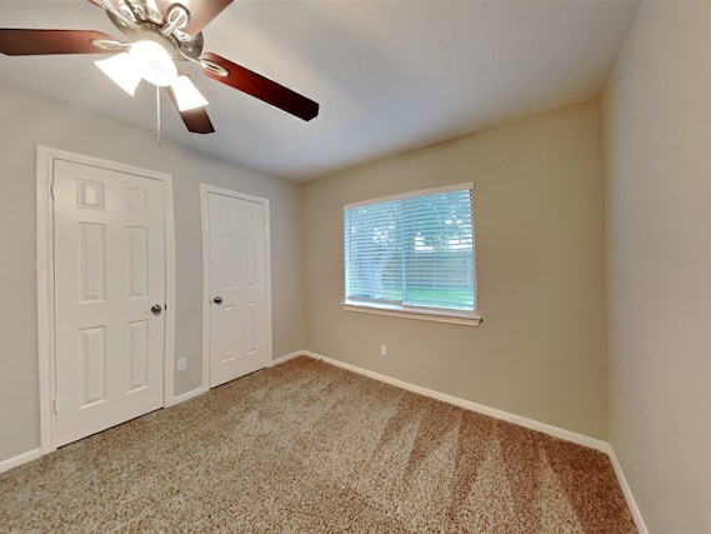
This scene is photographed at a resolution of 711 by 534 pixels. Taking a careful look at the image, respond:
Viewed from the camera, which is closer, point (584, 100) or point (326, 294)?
point (584, 100)

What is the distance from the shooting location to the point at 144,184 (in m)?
2.28

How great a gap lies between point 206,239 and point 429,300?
7.37 feet

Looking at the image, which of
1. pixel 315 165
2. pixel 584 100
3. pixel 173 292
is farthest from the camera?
pixel 315 165

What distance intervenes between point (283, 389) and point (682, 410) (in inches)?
104

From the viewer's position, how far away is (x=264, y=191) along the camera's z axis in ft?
10.3

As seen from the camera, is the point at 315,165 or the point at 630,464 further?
the point at 315,165

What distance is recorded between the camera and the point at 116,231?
7.01 feet

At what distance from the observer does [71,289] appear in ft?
6.41

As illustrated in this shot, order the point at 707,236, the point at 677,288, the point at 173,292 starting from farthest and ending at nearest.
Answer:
1. the point at 173,292
2. the point at 677,288
3. the point at 707,236

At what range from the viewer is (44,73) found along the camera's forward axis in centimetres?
159

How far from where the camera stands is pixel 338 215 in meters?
3.15

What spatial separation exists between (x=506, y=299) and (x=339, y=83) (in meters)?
1.91

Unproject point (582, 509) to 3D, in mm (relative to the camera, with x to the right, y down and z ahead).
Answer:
(1151, 1218, 1239)

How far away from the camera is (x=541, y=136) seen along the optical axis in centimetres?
179

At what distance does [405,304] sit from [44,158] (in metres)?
2.89

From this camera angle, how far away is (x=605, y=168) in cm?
153

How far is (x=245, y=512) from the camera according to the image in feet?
4.43

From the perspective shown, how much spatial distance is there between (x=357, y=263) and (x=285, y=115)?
1625 millimetres

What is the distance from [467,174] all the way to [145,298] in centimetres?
290

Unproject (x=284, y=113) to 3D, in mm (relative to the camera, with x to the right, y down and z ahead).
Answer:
(-491, -1090, 1871)

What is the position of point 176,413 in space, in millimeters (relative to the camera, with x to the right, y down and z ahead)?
(-1482, 1228, 2270)
